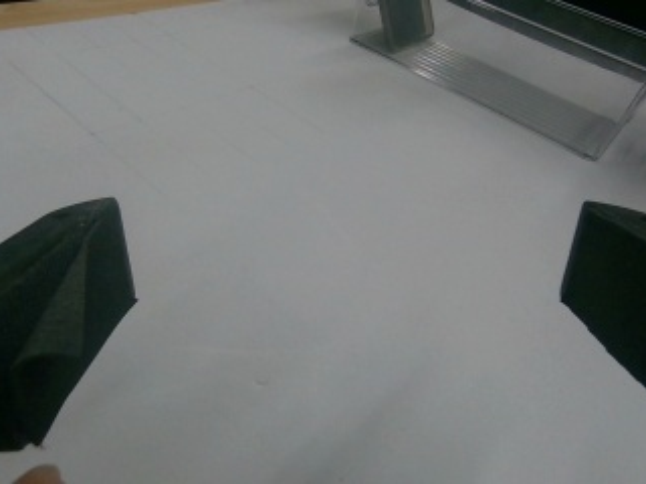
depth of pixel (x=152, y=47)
33.9cm
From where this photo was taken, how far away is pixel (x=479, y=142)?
33.1cm
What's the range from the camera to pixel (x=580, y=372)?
19.5cm
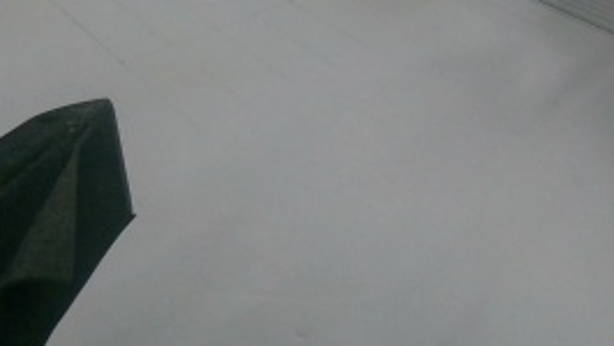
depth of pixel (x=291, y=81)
27.3cm
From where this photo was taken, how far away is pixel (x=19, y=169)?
6.7cm
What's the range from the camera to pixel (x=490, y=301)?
18.7cm
